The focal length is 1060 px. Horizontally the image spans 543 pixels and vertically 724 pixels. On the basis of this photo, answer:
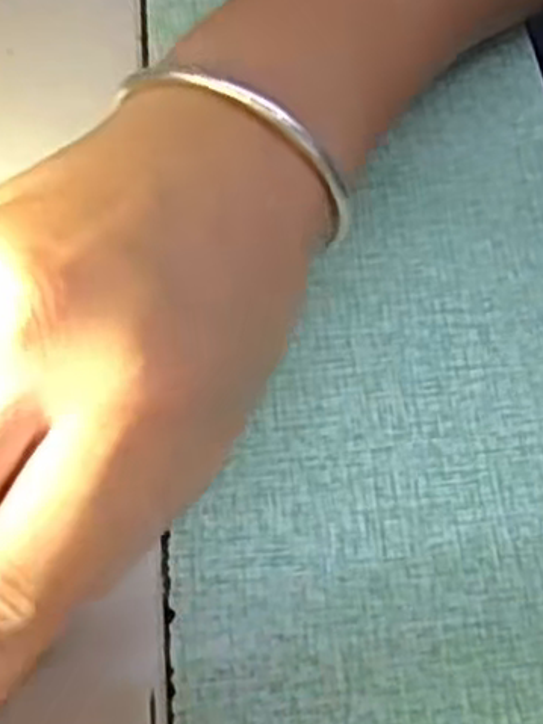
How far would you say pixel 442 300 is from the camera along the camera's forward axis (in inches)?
10.38

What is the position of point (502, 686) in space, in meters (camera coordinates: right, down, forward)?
(0.047, 0.065, 0.216)

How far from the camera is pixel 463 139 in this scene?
0.292 m

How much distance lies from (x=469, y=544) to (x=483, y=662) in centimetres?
2.5

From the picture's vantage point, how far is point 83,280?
0.172 meters

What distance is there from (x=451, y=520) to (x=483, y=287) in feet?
0.211

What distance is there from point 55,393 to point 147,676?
74mm

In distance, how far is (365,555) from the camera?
22.9 centimetres

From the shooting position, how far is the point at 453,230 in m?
0.276

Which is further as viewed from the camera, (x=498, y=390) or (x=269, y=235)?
(x=498, y=390)

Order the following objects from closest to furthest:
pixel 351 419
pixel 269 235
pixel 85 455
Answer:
pixel 85 455 < pixel 269 235 < pixel 351 419

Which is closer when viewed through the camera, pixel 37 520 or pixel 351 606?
pixel 37 520

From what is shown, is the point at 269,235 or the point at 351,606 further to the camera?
the point at 351,606

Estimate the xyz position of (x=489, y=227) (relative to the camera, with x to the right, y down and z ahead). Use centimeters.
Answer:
(5.7, -3.5, 27.7)

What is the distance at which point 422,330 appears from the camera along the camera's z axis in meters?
0.259

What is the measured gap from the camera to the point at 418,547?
230 millimetres

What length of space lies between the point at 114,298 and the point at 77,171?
1.67 inches

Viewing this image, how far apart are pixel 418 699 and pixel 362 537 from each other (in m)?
0.035

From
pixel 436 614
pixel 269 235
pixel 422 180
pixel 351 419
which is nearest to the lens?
pixel 269 235

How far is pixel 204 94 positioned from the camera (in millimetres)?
212

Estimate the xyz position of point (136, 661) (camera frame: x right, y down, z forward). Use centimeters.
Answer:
(-2.7, 5.9, 21.5)

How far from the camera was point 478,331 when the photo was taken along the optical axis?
0.259 meters

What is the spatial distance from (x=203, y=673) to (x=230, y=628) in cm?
1.1
